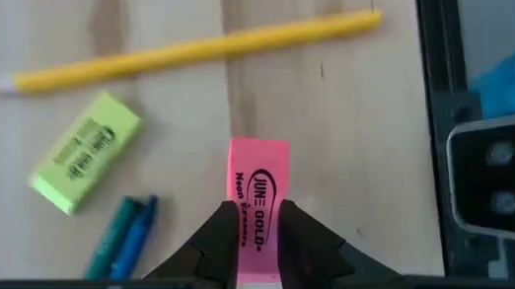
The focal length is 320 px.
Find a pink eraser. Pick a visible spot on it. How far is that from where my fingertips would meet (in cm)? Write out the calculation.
Where the fingertips would meet: pixel (259, 218), depth ~ 11.0 cm
Pink eraser: pixel (259, 156), depth ~ 10.1 cm
Forward = object depth - fingertip depth = 10.1 - 11.0 = -0.9 cm
Right of the fingertips ~ -0.1 cm
Down from the fingertips ~ -2.1 cm
Straight-line distance = sqrt(forward**2 + right**2 + down**2) = sqrt((-0.9)**2 + (-0.1)**2 + (-2.1)**2) = 2.3 cm
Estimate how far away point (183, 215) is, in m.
0.13
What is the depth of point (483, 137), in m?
0.12
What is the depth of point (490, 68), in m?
0.14
